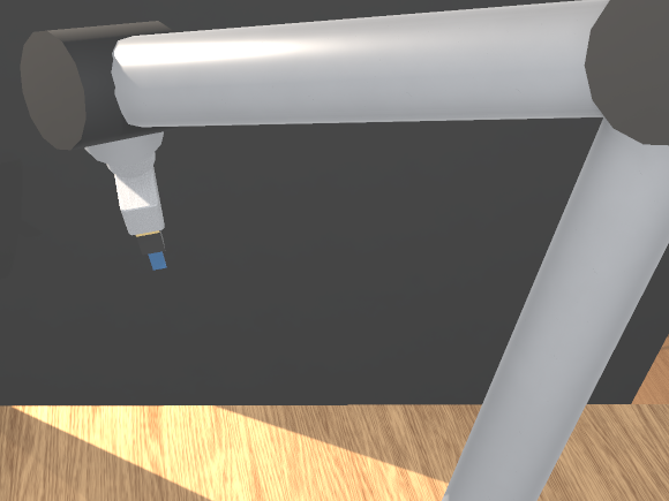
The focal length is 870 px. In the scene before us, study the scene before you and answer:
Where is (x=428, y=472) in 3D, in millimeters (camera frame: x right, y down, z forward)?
(129, 306, 1185)

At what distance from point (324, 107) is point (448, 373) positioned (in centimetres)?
94.2

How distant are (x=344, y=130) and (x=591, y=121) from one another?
36.7 cm

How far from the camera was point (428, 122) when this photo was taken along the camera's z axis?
3.909 feet

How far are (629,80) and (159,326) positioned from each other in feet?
3.059

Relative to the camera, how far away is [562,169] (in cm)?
128.4

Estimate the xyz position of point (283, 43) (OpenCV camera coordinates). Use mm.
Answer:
(-36, -147, 622)

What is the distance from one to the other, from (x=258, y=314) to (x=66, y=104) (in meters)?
0.666

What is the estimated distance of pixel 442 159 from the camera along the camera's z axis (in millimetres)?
1231

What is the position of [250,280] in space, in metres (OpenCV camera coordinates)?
(-0.122, 0.044, 1.284)

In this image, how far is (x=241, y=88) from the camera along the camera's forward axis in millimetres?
639

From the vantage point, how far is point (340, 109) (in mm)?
616

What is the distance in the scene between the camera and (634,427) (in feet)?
4.450

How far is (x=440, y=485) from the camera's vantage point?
1170 millimetres

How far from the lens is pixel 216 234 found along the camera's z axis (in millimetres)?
1227

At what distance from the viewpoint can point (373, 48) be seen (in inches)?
23.03

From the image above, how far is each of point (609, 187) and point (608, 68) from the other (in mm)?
77
